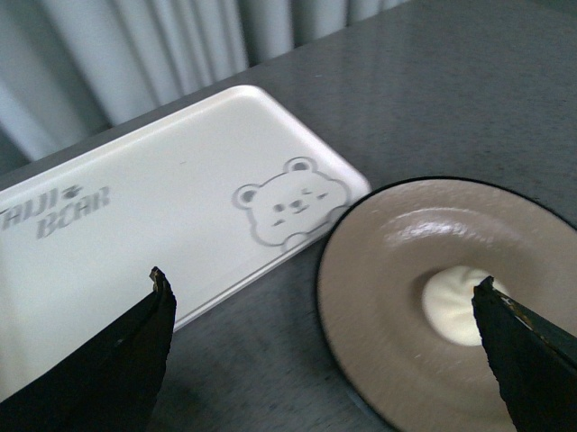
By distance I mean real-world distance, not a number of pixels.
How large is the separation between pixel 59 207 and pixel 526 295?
48.6 cm

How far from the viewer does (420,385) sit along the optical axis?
24.1cm

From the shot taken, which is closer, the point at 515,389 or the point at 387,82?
the point at 515,389

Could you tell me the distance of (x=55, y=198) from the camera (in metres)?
0.432

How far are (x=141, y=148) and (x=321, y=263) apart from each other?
32.6 centimetres

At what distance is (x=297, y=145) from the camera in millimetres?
436

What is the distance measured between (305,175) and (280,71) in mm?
232

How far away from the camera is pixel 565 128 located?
417 mm

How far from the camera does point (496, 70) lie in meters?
0.499

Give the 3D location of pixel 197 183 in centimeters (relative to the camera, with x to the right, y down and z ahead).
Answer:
(-10.7, -4.5, 42.4)

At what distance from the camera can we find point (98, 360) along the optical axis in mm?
69

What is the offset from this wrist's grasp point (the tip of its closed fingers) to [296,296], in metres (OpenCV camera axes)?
(-0.002, 0.045, 0.216)

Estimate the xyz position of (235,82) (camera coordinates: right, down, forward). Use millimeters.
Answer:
(-80, -211, 545)

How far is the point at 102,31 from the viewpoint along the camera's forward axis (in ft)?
1.353

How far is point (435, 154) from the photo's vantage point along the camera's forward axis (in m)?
0.408

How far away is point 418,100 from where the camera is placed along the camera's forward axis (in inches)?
18.53

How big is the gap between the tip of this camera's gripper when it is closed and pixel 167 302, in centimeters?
4.1

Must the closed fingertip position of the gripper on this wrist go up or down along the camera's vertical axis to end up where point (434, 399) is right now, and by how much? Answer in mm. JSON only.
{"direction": "down", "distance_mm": 95}

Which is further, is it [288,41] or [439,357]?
[288,41]

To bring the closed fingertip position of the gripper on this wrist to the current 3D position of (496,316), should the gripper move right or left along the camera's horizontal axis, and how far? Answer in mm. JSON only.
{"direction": "right", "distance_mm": 43}

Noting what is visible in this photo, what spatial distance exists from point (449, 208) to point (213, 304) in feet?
0.730

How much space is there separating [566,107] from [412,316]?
364 millimetres

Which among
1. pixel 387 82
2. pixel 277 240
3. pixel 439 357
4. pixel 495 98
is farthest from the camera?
pixel 387 82

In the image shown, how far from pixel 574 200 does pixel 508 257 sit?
0.129 metres

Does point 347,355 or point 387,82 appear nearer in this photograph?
point 347,355

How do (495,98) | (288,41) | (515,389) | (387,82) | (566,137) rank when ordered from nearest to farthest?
1. (515,389)
2. (566,137)
3. (495,98)
4. (387,82)
5. (288,41)

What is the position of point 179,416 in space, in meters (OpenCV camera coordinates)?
(-0.081, 0.146, 0.266)
